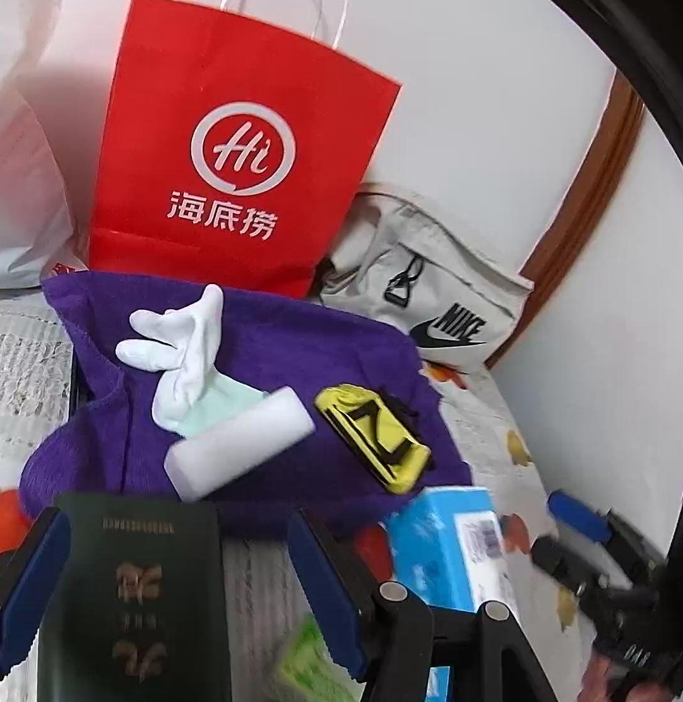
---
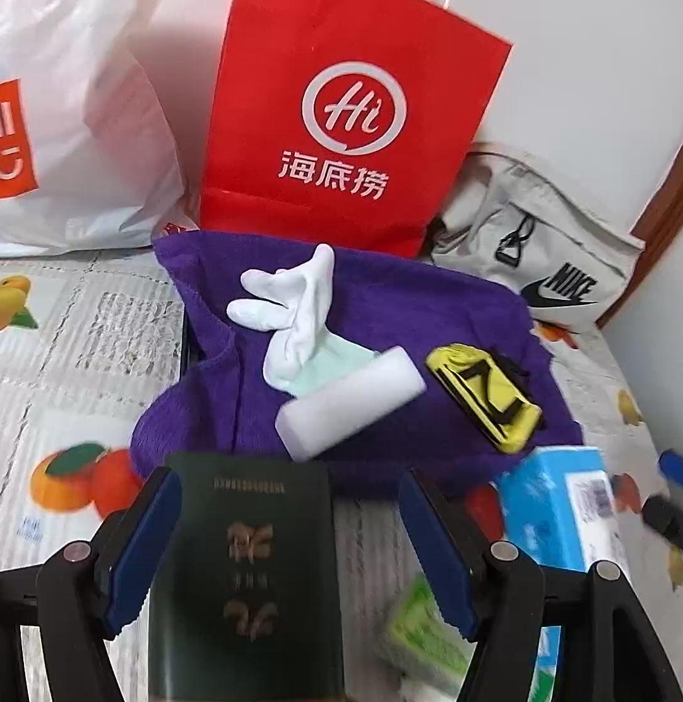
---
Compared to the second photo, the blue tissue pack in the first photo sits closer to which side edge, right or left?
left
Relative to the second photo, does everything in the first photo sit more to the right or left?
left
